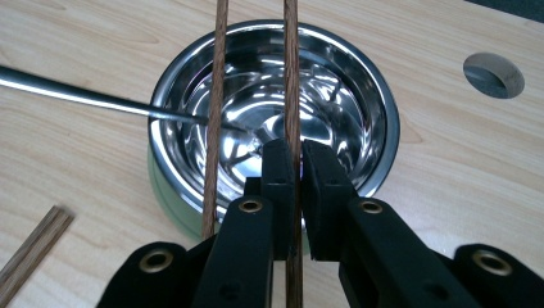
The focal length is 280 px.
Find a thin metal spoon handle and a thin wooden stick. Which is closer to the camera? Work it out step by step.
Thin metal spoon handle: at (16, 80), depth ≈ 11.7 cm
Thin wooden stick: at (36, 247), depth ≈ 16.6 cm
Depths: 11.7 < 16.6
Closer: thin metal spoon handle
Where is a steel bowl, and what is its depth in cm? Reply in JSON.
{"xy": [348, 108], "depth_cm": 18.0}
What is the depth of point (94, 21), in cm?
24.9
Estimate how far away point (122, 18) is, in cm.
25.2
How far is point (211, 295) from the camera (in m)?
0.047
